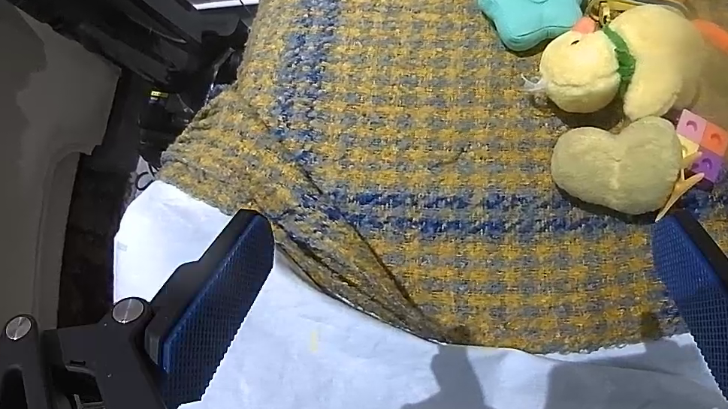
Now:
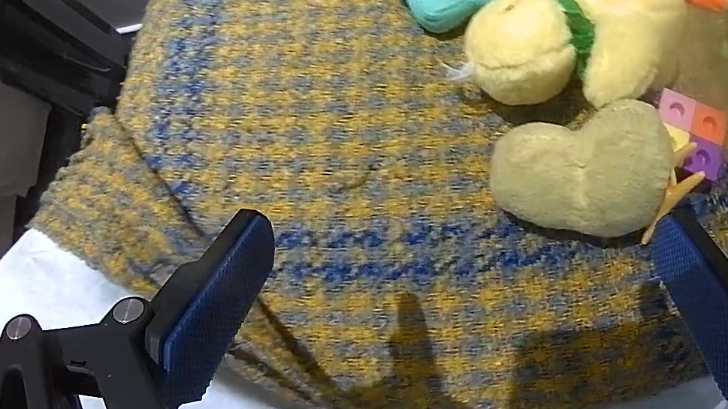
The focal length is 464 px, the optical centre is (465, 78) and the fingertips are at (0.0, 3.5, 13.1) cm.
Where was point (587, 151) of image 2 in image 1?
[622, 150]
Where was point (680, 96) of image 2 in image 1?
[695, 116]
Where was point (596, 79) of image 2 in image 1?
[632, 101]
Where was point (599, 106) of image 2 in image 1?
[633, 119]
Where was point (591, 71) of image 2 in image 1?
[630, 95]
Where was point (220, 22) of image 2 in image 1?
[337, 24]
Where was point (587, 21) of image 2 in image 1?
[631, 57]
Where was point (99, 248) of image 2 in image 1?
[233, 199]
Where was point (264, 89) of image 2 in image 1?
[377, 83]
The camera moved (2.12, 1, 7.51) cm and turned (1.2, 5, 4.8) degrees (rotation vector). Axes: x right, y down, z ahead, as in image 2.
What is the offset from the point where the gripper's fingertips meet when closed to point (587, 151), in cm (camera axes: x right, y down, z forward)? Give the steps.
Same point in image 1: (622, 150)
Lens distortion: small
With the camera's turn undone = (622, 150) rotated by (-1.2, -5, -4.8) degrees = (584, 147)
Disparity in y = 147 - 151 = -4 px, too small to triangulate
Depth by eye: about 17.3 cm
Right of the camera: about 4.7 cm
Down from the camera: about 2.8 cm
Offset = (right, down, depth) - fingertips = (4.7, 2.8, 17.3) - (0.0, 3.5, 13.1) = (4.7, -0.7, 4.2) cm
Between the fingers? no
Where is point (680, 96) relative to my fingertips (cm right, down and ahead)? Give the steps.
Same point in image 1: (695, 116)
Lens distortion: too large to triangulate
Depth by eye: about 21.3 cm
Right of the camera: about 10.7 cm
Down from the camera: about 0.9 cm
Offset = (right, down, depth) - fingertips = (10.7, 0.9, 21.3) - (0.0, 3.5, 13.1) = (10.7, -2.6, 8.2) cm
Between the fingers? no
